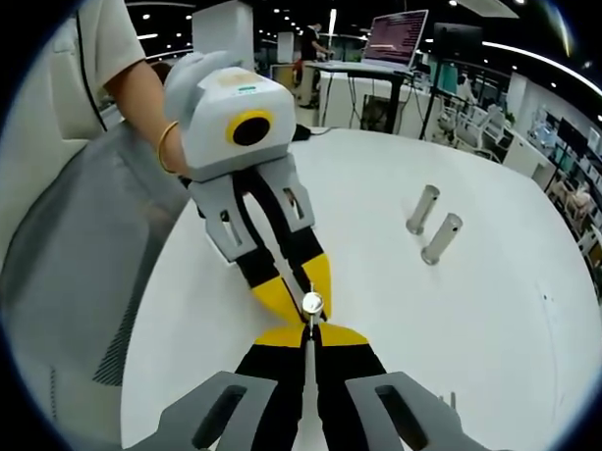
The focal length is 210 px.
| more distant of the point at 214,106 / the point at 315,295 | The point at 315,295 |
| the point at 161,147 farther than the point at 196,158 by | 5.2 cm |
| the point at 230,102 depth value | 8.6 cm |
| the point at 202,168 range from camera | 11.5 cm |
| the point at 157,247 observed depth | 24.1 cm |
